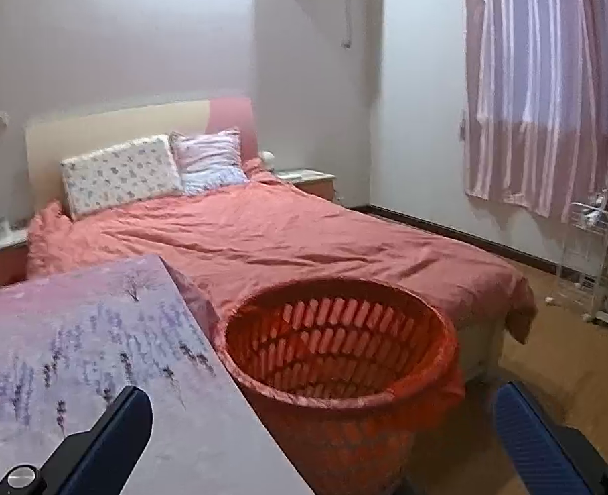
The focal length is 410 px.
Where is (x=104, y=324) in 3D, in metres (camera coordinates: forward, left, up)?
(0.450, 0.241, -0.089)

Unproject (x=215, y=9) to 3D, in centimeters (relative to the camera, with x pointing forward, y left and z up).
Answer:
(237.3, 59.9, 158.2)

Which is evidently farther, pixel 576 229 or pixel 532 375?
pixel 576 229

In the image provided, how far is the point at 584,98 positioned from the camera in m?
1.743

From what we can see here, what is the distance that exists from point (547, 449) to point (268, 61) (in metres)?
2.968

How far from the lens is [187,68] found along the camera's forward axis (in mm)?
2398

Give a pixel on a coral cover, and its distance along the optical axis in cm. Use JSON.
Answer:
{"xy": [299, 243], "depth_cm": 149.4}

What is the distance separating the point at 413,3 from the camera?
267.9 centimetres

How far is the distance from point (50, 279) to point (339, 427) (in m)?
0.528

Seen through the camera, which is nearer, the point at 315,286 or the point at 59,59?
the point at 315,286

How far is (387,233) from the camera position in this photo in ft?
5.044

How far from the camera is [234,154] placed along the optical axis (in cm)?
252.5

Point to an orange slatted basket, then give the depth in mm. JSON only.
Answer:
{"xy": [339, 364], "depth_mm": 605}

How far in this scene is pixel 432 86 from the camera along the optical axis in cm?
274.4

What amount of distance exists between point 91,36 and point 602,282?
3110 millimetres

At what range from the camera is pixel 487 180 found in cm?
246.4

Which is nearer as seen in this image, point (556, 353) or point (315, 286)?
point (315, 286)

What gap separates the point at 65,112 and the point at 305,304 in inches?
87.12

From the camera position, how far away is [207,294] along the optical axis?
44.02 inches
